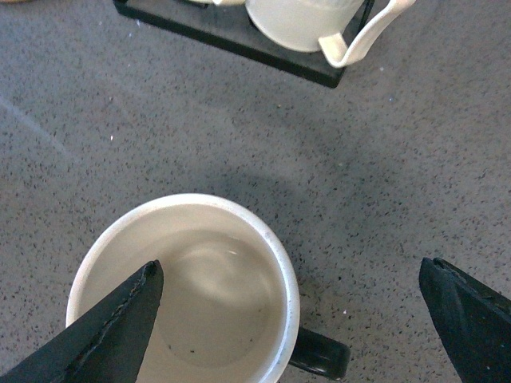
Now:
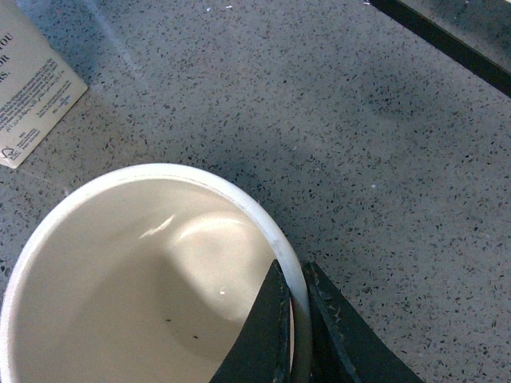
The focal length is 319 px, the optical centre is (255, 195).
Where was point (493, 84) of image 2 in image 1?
[254, 60]
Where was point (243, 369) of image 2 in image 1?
on the gripper
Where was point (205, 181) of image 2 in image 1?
moved
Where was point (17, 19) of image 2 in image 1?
out of view
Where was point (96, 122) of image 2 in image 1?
out of view
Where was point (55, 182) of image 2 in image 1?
out of view
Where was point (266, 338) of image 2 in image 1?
on the gripper
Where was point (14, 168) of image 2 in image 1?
out of view
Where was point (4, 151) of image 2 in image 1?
out of view
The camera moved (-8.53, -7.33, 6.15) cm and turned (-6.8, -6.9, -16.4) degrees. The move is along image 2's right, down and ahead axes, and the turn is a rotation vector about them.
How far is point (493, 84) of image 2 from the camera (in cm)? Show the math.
Same point in image 1: (254, 60)
Lens distortion: small
Without the rotation = (254, 60) rotated by (6.8, 6.9, 16.4) degrees = (340, 22)
Parallax in x = 340 - 493 = -153 px
Pixels from centre = 340 - 255 = 85 px
Depth = (focal length * move right - pixels from centre * move ahead) / parallax = (319 * (-8.53) - 85 * 6.15) / (-153) = (-2721.07 - 522.75) / (-153) = -3243.82 / (-153) = 21.2 cm
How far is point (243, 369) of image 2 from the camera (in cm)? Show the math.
Same point in image 1: it moves with the camera, so can't triangulate
Depth: about 6.0 cm
